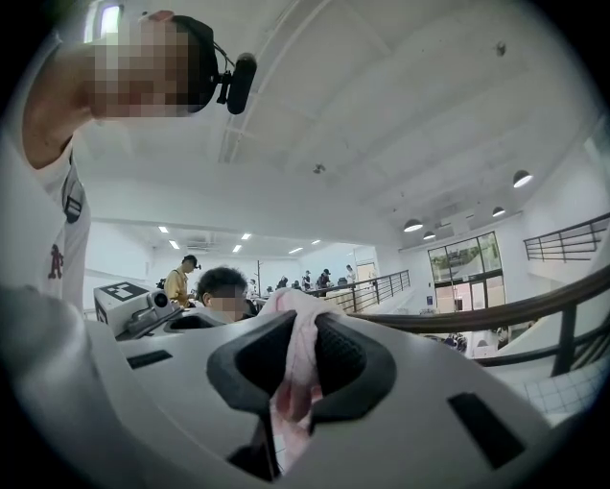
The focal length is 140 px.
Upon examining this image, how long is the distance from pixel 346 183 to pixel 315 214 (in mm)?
1093

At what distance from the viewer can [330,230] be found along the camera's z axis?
353.0cm

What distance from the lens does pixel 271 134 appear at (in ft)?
6.579

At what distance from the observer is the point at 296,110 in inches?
65.03

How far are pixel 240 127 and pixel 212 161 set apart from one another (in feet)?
2.964

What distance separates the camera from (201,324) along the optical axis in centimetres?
13.8

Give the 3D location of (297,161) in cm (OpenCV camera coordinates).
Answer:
(-14.4, -162.8, 262.9)

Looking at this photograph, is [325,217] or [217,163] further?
[325,217]

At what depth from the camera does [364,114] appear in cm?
164.2

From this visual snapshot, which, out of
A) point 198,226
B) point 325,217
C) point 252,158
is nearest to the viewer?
point 198,226

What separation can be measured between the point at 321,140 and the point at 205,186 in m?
2.140

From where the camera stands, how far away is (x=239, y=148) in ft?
7.100

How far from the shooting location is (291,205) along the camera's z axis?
299.1 cm

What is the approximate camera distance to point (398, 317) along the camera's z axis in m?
0.594

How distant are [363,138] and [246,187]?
89.35 inches

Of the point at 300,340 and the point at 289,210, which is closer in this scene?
the point at 300,340

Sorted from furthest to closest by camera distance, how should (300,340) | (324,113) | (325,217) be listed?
(325,217)
(324,113)
(300,340)

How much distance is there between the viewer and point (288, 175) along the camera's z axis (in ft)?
9.681

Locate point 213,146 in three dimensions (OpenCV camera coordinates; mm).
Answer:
(-1512, -1611, 1882)

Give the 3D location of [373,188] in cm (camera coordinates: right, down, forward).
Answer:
(173.5, -141.0, 333.3)

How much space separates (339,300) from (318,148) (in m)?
3.792

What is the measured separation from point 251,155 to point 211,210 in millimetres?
1260
